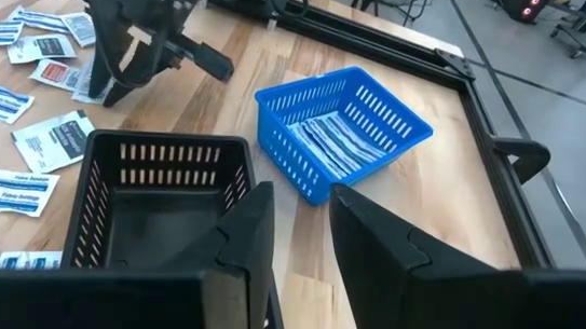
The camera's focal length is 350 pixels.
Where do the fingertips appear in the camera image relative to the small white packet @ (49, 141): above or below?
Below
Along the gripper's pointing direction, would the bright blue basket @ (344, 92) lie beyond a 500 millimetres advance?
No
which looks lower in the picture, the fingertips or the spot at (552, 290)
The spot at (552, 290)
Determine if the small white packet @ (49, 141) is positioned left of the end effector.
Yes
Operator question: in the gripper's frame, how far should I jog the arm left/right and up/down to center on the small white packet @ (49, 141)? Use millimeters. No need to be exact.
left 193, down 50
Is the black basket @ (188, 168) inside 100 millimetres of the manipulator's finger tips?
No
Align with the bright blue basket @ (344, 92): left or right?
right
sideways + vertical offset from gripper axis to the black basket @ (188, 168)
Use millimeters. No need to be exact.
left 75, down 66
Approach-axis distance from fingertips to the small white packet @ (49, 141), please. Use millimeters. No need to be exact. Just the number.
171
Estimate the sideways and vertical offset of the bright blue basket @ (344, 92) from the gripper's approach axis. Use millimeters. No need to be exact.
right 77, down 41
